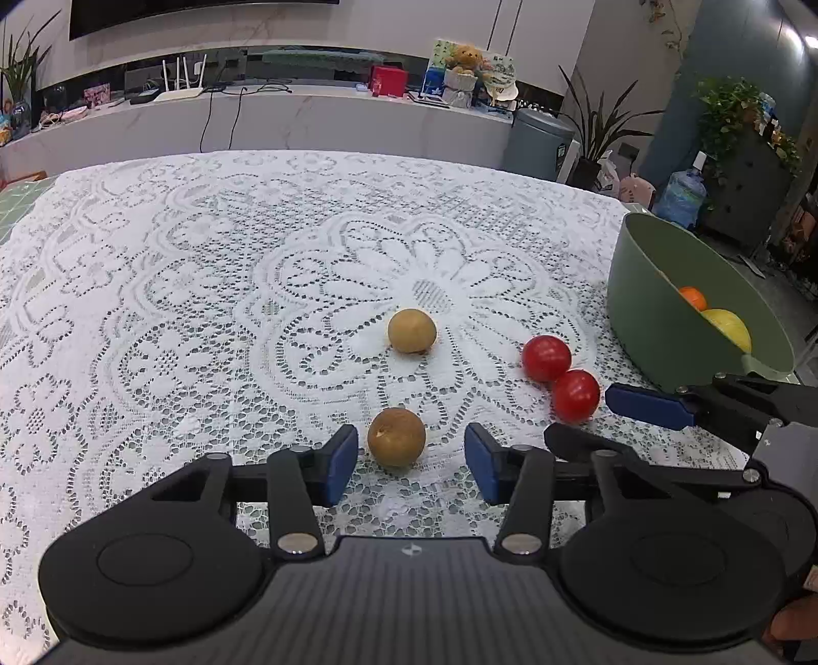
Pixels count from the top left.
<question>With the round brown fruit seen at (396,437) as the reference, is the grey bin seen at (541,137) to its left or right in the image?</question>
<answer>right</answer>
<question>To bring the round brown fruit seen at (396,437) to the green bowl seen at (671,342), is the motion to the right or to the left in the image?</question>
<answer>right</answer>
<question>Direction in the image for moving the round red tomato-like fruit seen at (546,356) to the grey bin seen at (541,137)? Answer up or down.</question>
<answer>up</answer>
<question>Is the round brown fruit seen at (396,437) narrow enough to fit between the fingers when they open to 0.5 in?</question>
<answer>no</answer>
<question>With the grey bin seen at (541,137) as the destination, does the green bowl seen at (671,342) travel closer to the camera or farther from the camera?</question>
<answer>farther</answer>
<question>To end up at the grey bin seen at (541,137), does the round red tomato-like fruit seen at (546,356) have to move farther from the camera or closer to it?</question>
<answer>farther</answer>
<question>Does the grey bin seen at (541,137) need to move down or up in the image so that it reaches the green bowl seen at (671,342)?</question>
<answer>down</answer>
